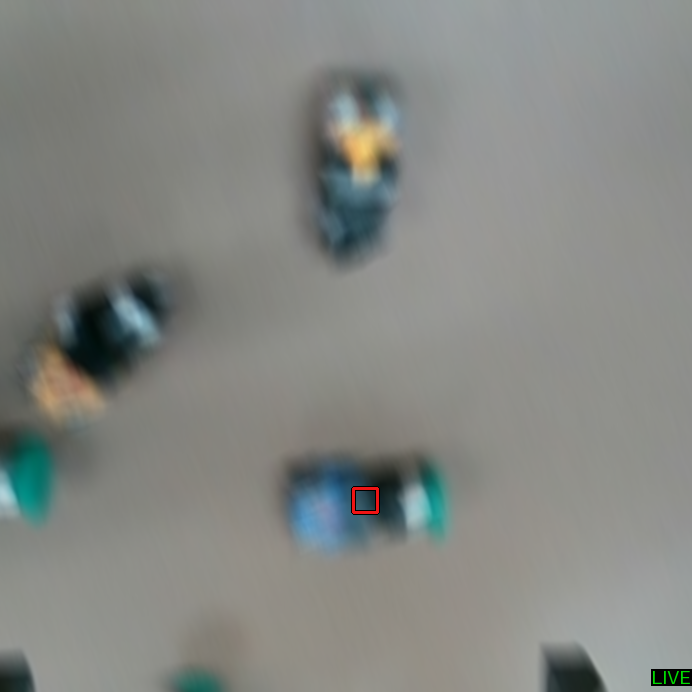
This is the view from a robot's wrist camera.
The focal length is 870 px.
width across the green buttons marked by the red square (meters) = 0.04
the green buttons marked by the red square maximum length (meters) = 0.08
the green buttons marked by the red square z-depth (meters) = 0.43
